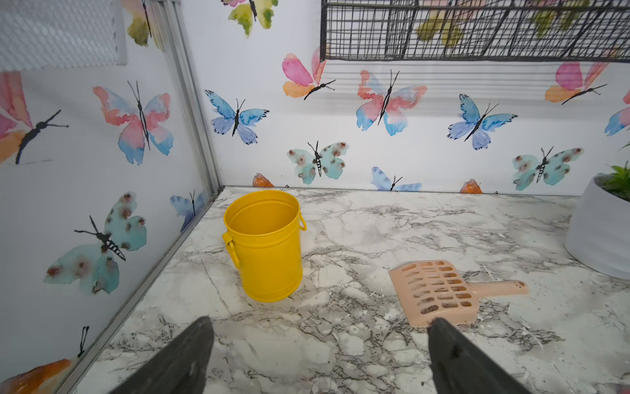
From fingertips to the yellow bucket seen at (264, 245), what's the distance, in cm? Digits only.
17.0
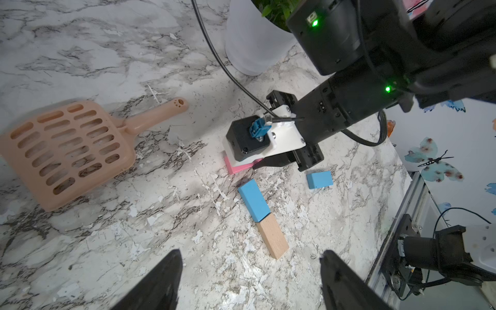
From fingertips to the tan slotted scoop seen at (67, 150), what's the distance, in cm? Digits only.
21.8
